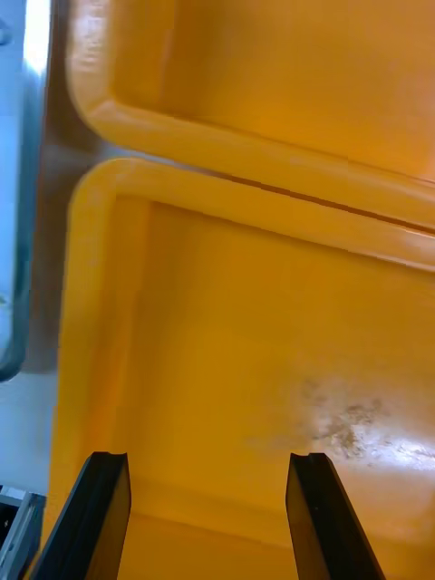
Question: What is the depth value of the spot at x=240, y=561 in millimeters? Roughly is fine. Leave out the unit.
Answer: 287

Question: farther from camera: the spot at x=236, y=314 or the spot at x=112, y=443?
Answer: spot at x=112, y=443

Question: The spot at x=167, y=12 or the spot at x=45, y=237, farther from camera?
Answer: spot at x=45, y=237

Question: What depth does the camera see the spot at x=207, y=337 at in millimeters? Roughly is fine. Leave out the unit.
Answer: 236

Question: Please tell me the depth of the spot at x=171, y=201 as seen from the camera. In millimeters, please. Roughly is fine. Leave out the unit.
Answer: 144

